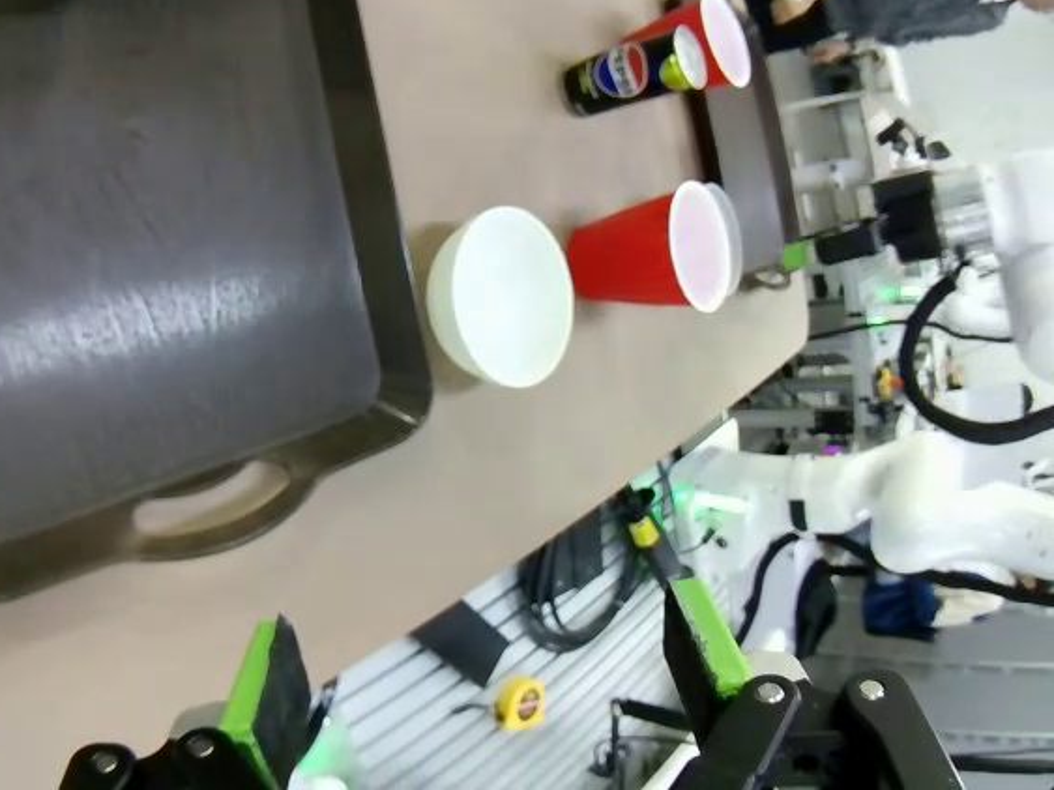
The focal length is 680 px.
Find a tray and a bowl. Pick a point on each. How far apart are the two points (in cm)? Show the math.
Tray: at (137, 283), depth: about 29.6 cm
Bowl: at (498, 289), depth: about 41.5 cm
Offset across the image: about 17.7 cm
Depth offset = 41.5 - 29.6 = 11.9 cm
Straight-line distance = sqrt(offset across the image^2 + depth offset^2) = sqrt(17.7^2 + 11.9^2) = 21.3 cm
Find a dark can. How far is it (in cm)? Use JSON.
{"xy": [656, 68], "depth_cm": 47.5}
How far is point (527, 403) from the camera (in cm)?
49.7
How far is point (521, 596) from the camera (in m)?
0.70
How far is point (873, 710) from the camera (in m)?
0.08
